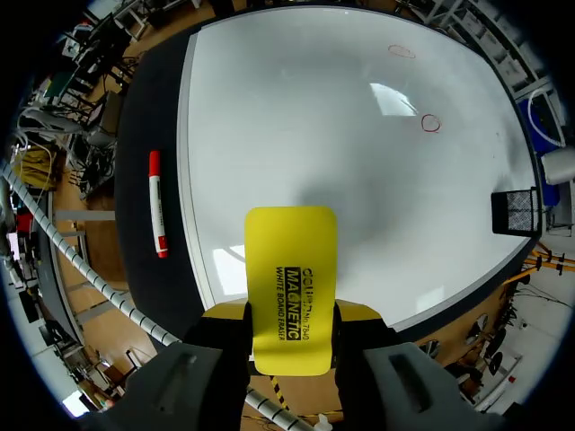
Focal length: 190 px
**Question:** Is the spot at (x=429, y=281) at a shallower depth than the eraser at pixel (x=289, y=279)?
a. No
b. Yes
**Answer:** a.

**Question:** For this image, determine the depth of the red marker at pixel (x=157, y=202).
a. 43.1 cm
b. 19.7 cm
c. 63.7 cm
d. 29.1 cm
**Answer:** b.

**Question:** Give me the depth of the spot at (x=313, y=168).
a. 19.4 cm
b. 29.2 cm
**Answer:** a.

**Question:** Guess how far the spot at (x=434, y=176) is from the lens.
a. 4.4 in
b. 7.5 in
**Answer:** b.

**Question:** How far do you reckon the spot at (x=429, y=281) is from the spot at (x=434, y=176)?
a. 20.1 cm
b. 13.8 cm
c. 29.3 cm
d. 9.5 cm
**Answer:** b.

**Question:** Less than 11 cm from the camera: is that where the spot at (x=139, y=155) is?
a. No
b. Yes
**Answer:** a.

